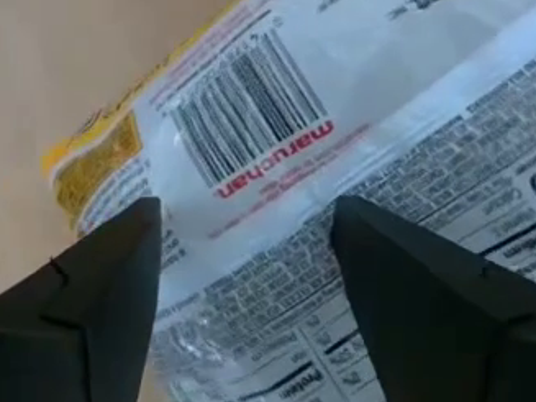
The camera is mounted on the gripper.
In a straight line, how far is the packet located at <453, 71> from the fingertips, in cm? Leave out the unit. 4.9
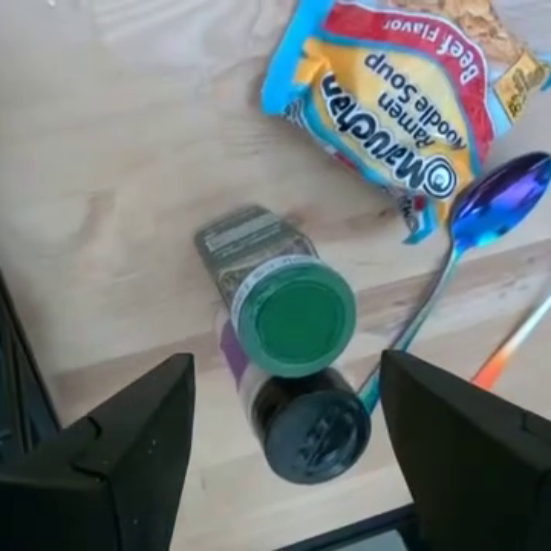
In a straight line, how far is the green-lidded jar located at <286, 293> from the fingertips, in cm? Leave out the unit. 6.7
